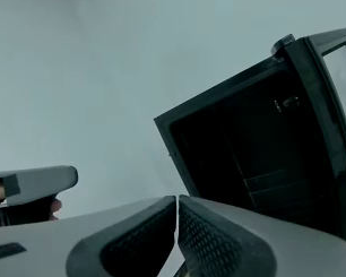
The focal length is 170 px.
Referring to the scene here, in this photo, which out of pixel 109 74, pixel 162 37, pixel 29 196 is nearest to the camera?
pixel 29 196

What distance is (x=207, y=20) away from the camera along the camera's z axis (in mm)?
632

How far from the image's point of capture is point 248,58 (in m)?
0.605

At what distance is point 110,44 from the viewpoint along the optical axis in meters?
0.987

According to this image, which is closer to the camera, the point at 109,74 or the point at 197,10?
the point at 197,10

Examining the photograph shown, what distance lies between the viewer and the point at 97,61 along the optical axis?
3.618 ft

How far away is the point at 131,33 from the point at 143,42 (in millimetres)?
112

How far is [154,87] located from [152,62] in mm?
139

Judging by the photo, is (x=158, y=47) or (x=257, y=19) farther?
(x=158, y=47)

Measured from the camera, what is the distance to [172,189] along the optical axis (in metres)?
1.085

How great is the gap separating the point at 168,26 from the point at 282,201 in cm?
97.8

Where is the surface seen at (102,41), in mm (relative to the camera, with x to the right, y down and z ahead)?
(-504, -662, 1018)

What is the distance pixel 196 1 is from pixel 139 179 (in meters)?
1.068

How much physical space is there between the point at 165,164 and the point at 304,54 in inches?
36.47

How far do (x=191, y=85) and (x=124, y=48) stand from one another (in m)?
0.521

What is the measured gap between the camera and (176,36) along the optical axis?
28.99 inches

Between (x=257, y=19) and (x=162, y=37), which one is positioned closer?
(x=257, y=19)

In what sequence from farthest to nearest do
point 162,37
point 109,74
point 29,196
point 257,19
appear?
point 109,74
point 162,37
point 257,19
point 29,196

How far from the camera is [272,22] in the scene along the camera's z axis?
0.501m

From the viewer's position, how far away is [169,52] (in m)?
0.787

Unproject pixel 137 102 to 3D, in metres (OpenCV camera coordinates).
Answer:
(-0.219, -0.217, 1.012)

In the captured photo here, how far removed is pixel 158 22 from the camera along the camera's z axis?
2.483 ft

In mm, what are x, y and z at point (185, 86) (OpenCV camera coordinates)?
(64, -255, 809)
